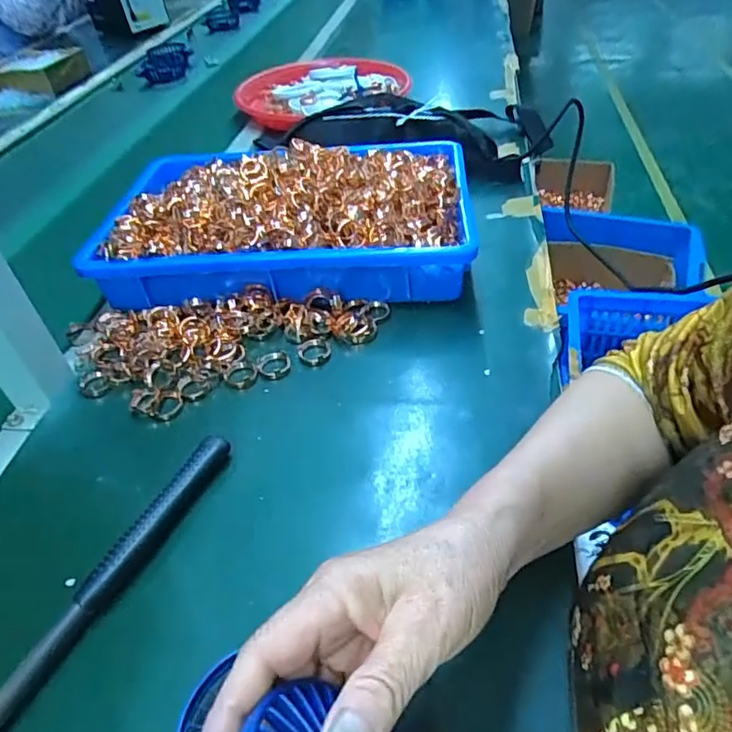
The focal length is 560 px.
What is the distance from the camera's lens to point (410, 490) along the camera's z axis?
1.248 ft

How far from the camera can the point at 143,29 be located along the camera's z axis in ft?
4.067

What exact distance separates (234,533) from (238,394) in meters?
0.130

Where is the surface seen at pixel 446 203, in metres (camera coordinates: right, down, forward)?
(0.078, -0.157, 0.548)

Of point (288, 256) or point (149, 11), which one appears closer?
point (288, 256)

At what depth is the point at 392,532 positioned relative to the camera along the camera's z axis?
14.23 inches

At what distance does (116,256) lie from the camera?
1.644ft

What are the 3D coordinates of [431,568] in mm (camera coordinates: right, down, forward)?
(27, 82, 228)

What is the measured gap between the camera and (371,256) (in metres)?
0.484

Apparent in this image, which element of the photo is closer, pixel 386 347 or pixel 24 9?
pixel 386 347

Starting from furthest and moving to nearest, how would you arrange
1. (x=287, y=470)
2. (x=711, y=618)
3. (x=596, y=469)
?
1. (x=287, y=470)
2. (x=596, y=469)
3. (x=711, y=618)

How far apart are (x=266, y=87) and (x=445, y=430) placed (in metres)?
0.761

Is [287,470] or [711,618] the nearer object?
[711,618]

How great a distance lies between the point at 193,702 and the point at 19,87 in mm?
1119

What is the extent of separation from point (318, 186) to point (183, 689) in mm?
396

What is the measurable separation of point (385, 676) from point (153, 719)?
0.559ft

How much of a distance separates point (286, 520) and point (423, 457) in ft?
0.340

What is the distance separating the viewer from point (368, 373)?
1.514 feet

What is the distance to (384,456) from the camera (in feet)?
1.317

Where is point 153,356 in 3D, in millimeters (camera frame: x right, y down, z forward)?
(-179, -8, 476)

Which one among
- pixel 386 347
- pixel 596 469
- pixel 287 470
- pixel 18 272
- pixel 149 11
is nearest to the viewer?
pixel 596 469

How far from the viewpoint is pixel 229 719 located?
197mm

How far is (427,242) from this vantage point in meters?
0.513
